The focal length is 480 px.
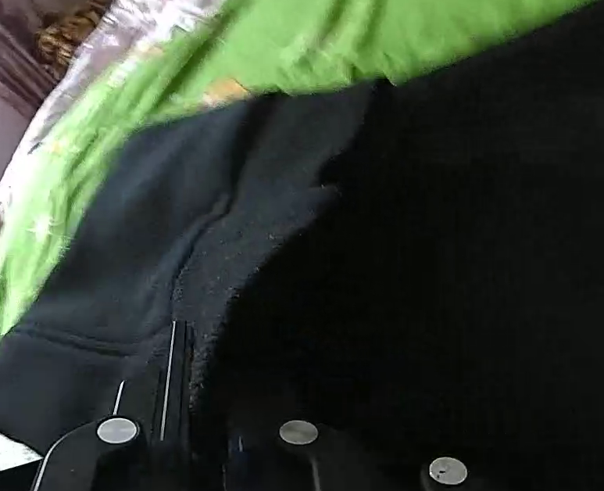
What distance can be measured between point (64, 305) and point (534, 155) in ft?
0.702

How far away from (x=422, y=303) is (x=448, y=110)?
82 millimetres

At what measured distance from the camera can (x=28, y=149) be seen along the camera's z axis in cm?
110.8

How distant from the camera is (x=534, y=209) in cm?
15.1

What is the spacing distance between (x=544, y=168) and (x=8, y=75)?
2.261 m

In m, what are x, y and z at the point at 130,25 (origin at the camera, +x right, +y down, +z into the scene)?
(-0.509, -0.687, 1.325)

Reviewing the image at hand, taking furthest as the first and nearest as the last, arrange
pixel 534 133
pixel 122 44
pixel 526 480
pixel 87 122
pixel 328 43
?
pixel 122 44
pixel 87 122
pixel 328 43
pixel 534 133
pixel 526 480

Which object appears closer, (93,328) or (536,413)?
(536,413)

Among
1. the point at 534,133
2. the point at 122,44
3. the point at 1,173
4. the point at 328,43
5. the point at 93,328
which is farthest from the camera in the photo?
the point at 1,173

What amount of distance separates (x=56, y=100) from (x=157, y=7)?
1.332 ft

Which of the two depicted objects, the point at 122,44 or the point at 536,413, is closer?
the point at 536,413

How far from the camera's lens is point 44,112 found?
1.181 m

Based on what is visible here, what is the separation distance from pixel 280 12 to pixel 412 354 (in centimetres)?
35.4

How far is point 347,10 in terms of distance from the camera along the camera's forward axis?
330 mm

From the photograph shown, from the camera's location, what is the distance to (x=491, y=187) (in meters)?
0.164

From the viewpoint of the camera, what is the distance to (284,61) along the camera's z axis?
1.115ft

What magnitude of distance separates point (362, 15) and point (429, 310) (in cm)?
23.9

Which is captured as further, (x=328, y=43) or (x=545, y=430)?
(x=328, y=43)

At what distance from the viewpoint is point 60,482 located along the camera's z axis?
0.062 meters

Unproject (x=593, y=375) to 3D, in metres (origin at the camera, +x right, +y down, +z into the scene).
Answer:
(0.084, 0.037, 0.116)

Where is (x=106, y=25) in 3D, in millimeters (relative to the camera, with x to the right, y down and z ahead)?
(-615, -726, 1375)

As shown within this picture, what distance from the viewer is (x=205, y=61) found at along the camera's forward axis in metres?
0.444

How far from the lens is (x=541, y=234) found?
14.6cm
